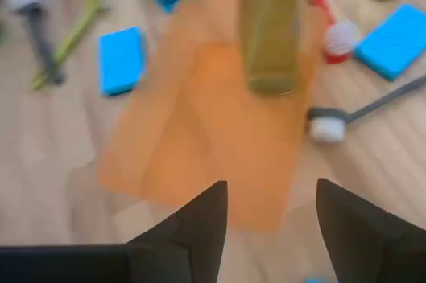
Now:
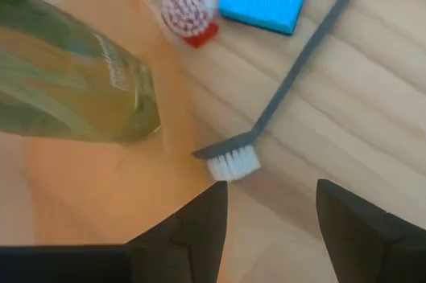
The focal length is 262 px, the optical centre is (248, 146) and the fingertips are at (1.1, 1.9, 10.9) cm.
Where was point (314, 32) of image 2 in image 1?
[404, 84]
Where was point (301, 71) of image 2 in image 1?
[388, 102]
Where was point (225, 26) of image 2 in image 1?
[352, 60]
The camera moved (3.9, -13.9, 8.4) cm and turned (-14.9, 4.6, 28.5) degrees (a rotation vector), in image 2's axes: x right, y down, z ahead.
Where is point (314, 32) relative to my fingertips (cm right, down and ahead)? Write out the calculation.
Match in image 1: (404, 84)
Lens distortion: small
Corrected for the turn = (404, 84) rotated by (14.9, -4.6, -28.5) degrees = (327, -60)
Shift in y = -60 - 32 = -92 px
Pixels from centre = -60 - 146 = -206 px
Depth = (focal length × move down - pixels from centre × move ahead) / shift = (262 × (-13.9) - (-206) × 8.4) / (-92) = (-3641.8 - (-1730.4)) / (-92) = -1911.4 / (-92) = 20.8 cm
Right of the camera = (x - centre x) × depth / focal length = (314 - 248) × 20.8 / 262 = 5.2 cm
Down from the camera = (y - centre y) × depth / focal length = (32 - 146) × 20.8 / 262 = -9.1 cm
Offset = (right, down, depth) - fingertips = (5.2, -9.1, 20.8) - (1.1, 1.9, 10.9) = (4.1, -11.0, 9.9) cm
Is that point where the fingertips would close? no
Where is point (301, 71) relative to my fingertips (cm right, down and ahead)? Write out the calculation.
Match in image 1: (388, 102)
Lens distortion: small
Corrected for the turn = (388, 102) rotated by (14.9, -4.6, -28.5) degrees = (319, -31)
Shift in y = -31 - 71 = -102 px
Pixels from centre = -31 - 146 = -177 px
Depth = (focal length × move down - pixels from centre × move ahead) / shift = (262 × (-13.9) - (-177) × 8.4) / (-102) = (-3641.8 - (-1486.8)) / (-102) = -2155 / (-102) = 21.1 cm
Right of the camera = (x - centre x) × depth / focal length = (301 - 248) × 21.1 / 262 = 4.3 cm
Down from the camera = (y - centre y) × depth / focal length = (71 - 146) × 21.1 / 262 = -6.0 cm
Offset = (right, down, depth) - fingertips = (4.3, -6.0, 21.1) - (1.1, 1.9, 10.9) = (3.2, -7.9, 10.2) cm
Is that point where the fingertips would close? no
